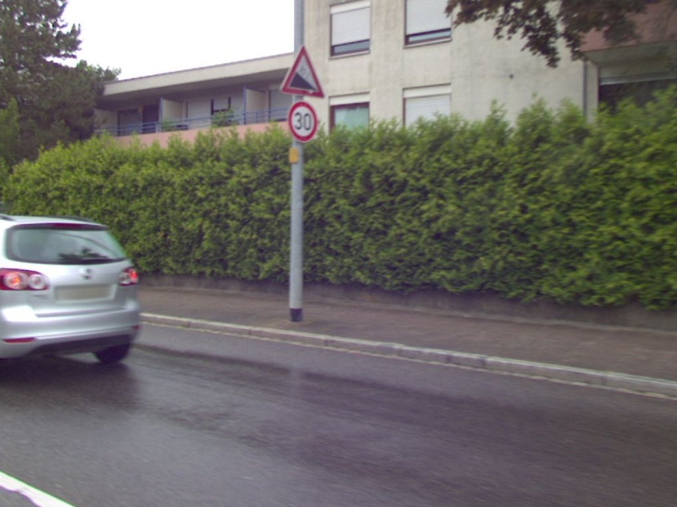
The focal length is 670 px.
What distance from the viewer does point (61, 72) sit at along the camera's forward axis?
28523 mm

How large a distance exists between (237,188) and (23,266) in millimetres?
7141

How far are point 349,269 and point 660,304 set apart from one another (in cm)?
456

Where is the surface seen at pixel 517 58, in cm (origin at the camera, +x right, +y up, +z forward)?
(451, 483, 1707)

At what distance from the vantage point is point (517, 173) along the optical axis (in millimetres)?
9473

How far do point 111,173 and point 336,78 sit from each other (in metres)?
7.93

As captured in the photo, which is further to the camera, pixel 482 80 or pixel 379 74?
pixel 379 74

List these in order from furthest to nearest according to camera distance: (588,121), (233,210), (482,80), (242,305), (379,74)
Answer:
(379,74)
(482,80)
(233,210)
(242,305)
(588,121)

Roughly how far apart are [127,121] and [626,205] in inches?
1075

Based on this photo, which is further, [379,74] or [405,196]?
[379,74]

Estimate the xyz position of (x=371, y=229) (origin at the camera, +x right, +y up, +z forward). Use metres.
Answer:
(0.53, 0.38, 10.89)

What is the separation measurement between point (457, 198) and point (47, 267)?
6.28 meters

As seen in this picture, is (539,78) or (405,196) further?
(539,78)

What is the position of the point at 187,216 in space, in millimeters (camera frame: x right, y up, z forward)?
(-3074, 714, 13239)

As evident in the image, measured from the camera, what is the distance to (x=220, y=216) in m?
12.9

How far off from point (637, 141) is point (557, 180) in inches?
41.4

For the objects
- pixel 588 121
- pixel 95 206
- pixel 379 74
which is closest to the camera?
pixel 588 121

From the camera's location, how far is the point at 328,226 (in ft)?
37.5

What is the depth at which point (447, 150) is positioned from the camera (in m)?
10.3

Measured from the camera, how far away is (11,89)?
25703mm

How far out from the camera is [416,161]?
10235 mm

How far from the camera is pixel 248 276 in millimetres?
12526

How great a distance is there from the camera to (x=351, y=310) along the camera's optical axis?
35.5 feet
